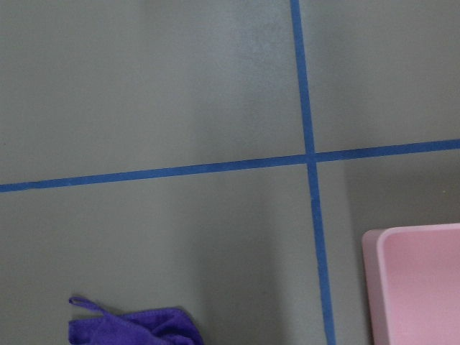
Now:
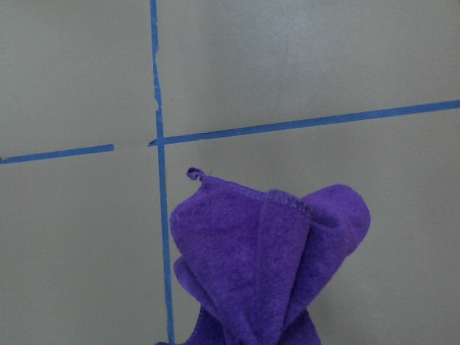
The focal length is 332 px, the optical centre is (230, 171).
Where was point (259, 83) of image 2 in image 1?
[91, 128]
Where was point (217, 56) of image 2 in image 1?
[51, 98]
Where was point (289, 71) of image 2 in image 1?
[122, 117]
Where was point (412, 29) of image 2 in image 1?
[246, 75]
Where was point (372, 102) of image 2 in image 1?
[204, 154]
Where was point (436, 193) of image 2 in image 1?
[264, 257]
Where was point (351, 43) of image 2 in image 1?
[185, 88]
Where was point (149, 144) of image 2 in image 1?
out of view
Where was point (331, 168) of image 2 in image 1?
[160, 225]
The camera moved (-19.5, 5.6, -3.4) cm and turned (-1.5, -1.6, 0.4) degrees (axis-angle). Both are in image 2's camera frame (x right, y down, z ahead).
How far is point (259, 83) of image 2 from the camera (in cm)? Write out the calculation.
Match in image 1: (91, 128)
Lens distortion: small
Corrected for the turn = (91, 128) rotated by (1.5, 1.6, -0.4) degrees = (101, 121)
Parallax in x = 101 - 259 = -158 px
Pixels from centre = 101 - 230 = -129 px
Depth = (focal length * move right - pixels from centre * move ahead) / parallax = (332 * (-19.5) - (-129) * (-3.4)) / (-158) = (-6474 - 438.6) / (-158) = -6912.6 / (-158) = 43.8 cm
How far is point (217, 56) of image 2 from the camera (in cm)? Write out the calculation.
Match in image 1: (51, 98)
Lens distortion: small
Corrected for the turn = (51, 98) rotated by (1.5, 1.6, -0.4) degrees = (61, 91)
Parallax in x = 61 - 217 = -156 px
Pixels from centre = 61 - 230 = -169 px
Depth = (focal length * move right - pixels from centre * move ahead) / parallax = (332 * (-19.5) - (-169) * (-3.4)) / (-156) = (-6474 - 574.6) / (-156) = -7048.6 / (-156) = 45.2 cm
